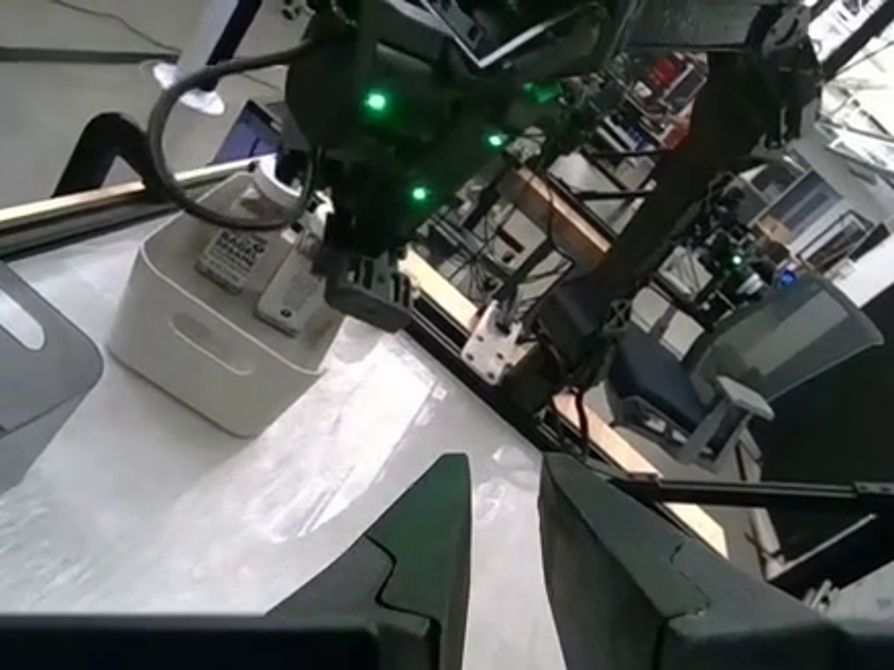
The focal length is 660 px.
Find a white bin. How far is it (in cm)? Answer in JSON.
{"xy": [194, 343], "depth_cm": 39.9}
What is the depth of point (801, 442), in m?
3.393
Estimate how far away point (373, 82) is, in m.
0.320
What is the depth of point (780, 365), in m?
2.120
